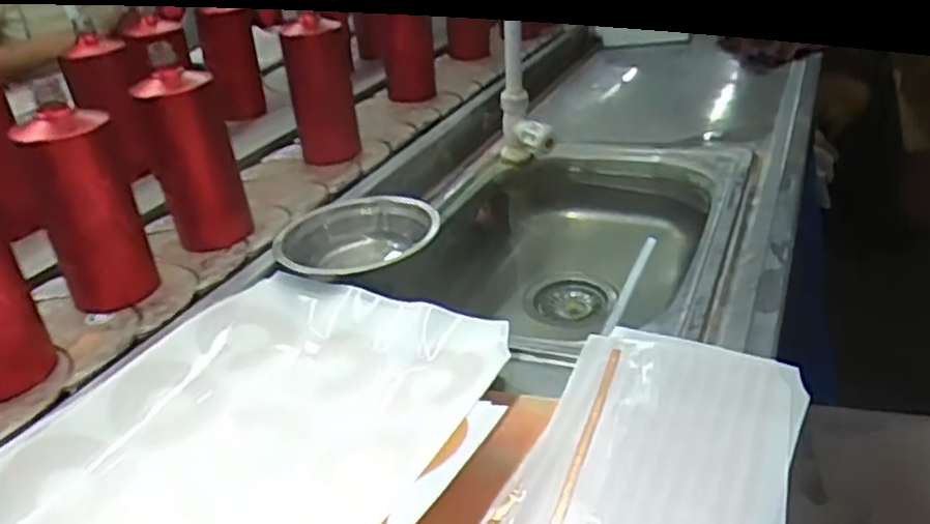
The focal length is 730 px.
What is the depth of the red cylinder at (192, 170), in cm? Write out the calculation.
Edge pixels: (165, 66), (221, 249)
Actual size: about 20.4 cm
Size in pixels = sqrt((221 - 165)^2 + (249 - 66)^2) = 191 px
Distance = focal length * actual size / size in pixels = 730 * 20.4 / 191 = 78.0 cm
